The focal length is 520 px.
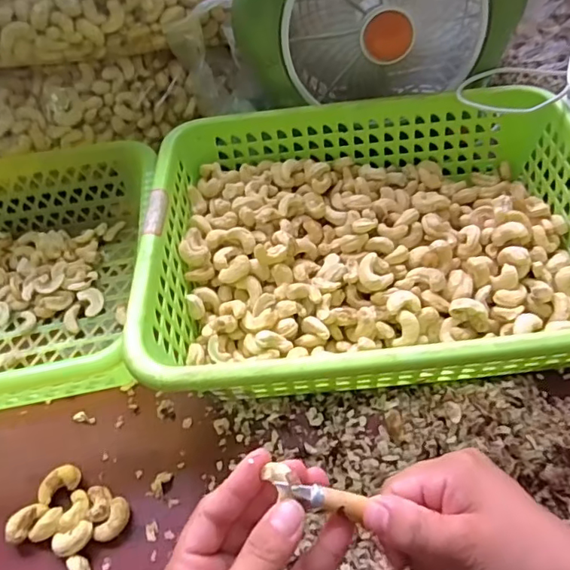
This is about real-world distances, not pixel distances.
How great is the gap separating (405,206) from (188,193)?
19.1 centimetres

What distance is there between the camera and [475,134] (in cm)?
47.8

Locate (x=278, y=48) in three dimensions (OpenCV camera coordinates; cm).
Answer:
(-0.5, -21.5, 45.2)

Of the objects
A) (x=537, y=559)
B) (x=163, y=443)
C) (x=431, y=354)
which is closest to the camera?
(x=537, y=559)

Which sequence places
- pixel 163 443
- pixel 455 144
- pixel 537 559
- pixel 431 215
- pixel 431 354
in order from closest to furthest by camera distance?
1. pixel 537 559
2. pixel 431 354
3. pixel 163 443
4. pixel 431 215
5. pixel 455 144

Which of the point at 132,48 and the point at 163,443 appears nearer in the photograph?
the point at 163,443

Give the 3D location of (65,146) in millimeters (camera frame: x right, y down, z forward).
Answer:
(-205, -132, 483)

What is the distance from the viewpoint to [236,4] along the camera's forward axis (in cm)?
43.3

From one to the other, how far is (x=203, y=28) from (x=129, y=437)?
1.211ft

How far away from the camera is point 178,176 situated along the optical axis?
447 millimetres

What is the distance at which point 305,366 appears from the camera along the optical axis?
30.2cm

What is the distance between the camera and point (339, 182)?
473 mm

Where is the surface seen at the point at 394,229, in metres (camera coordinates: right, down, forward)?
(0.091, -0.048, 0.432)

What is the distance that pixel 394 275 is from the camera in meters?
0.417

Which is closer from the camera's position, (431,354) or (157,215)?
(431,354)

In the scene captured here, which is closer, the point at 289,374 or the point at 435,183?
the point at 289,374

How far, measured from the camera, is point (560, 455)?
33.7cm

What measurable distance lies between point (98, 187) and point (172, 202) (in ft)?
0.379

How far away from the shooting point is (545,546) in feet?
0.811

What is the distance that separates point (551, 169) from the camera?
0.439 metres

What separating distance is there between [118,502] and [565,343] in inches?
11.42

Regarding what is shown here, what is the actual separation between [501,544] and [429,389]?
13.8 cm

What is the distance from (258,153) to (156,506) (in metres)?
0.298
